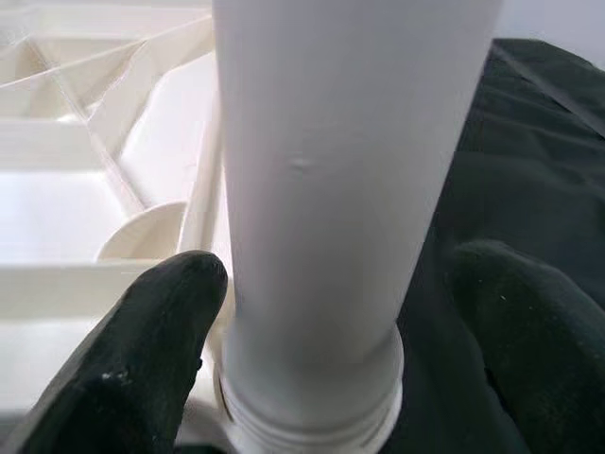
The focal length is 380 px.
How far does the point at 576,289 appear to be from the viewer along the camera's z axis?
0.072 metres

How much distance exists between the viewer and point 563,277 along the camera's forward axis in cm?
7.5

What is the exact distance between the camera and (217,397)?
0.321 ft

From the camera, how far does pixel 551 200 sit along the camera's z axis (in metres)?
0.250

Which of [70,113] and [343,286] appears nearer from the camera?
[343,286]

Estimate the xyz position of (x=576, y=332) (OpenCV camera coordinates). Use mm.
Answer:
(45, 18, 61)

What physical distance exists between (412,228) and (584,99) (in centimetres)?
44.3

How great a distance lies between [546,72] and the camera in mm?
434

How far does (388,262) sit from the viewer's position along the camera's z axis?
2.41 inches

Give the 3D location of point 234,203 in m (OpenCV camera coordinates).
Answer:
(-0.011, -0.003, 0.064)

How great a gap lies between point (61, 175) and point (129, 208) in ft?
0.189

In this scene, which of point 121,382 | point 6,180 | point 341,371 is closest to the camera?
point 121,382

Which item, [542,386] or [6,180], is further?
[6,180]

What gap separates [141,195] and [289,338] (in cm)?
16.2

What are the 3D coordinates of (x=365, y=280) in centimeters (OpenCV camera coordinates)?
(1.1, 1.0, 6.2)

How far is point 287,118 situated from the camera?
4.9 cm

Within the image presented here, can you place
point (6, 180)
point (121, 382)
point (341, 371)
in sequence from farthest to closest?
point (6, 180)
point (341, 371)
point (121, 382)

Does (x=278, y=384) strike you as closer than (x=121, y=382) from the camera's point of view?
No

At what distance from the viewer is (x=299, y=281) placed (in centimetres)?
6.3

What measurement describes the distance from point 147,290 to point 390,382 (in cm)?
5.8

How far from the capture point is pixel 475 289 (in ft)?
0.274

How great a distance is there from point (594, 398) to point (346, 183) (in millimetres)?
50

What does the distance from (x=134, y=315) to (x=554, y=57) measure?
0.569 m
